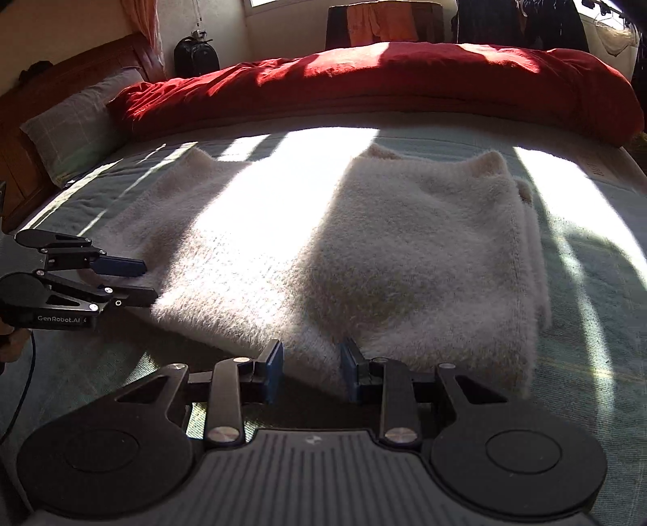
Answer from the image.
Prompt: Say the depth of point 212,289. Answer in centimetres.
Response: 20.7 cm

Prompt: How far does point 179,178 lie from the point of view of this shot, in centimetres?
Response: 38.5 cm

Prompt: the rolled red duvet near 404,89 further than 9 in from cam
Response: Yes

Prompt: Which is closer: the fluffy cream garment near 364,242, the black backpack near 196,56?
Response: The fluffy cream garment

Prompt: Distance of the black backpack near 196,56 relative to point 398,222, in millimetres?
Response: 1914 mm

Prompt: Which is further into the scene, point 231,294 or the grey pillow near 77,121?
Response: The grey pillow near 77,121

